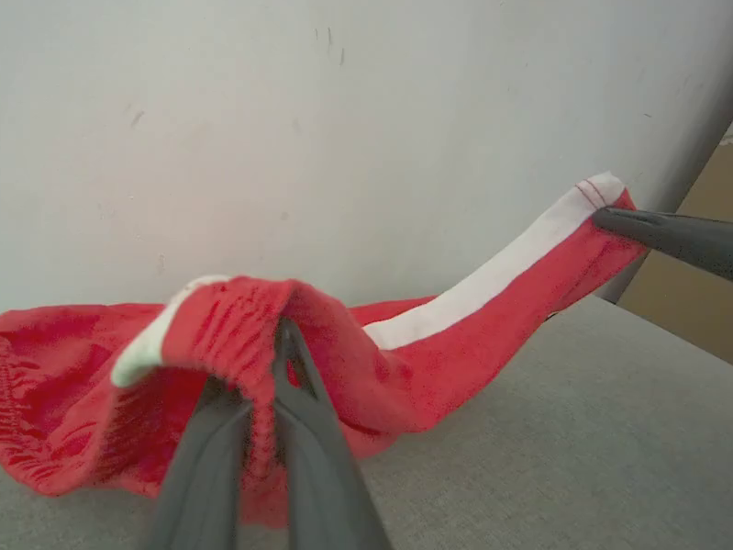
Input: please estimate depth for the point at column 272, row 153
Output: Somewhere near 39.4 cm.
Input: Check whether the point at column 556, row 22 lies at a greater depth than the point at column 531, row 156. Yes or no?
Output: no
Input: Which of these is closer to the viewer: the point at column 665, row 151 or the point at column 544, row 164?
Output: The point at column 544, row 164.
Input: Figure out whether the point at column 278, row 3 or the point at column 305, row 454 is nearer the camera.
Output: The nearer one is the point at column 305, row 454.
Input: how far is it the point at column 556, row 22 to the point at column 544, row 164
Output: Best guess: 19.4 cm.
